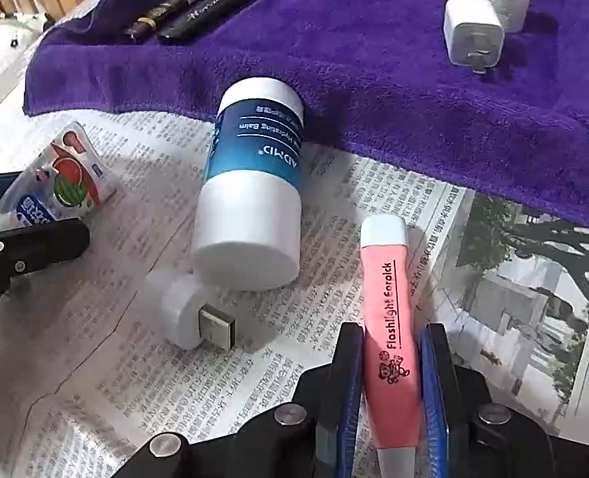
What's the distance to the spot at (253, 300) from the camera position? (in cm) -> Approx. 14.3 centimeters
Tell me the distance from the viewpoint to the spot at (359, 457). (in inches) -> Approx. 4.2 inches
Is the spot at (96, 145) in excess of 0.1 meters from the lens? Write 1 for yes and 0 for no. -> 1
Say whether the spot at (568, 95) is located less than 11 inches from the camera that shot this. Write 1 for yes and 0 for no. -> 1
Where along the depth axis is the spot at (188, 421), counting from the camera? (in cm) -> Approx. 12.3 centimeters
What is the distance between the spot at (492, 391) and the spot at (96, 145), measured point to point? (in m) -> Approx. 0.225 meters
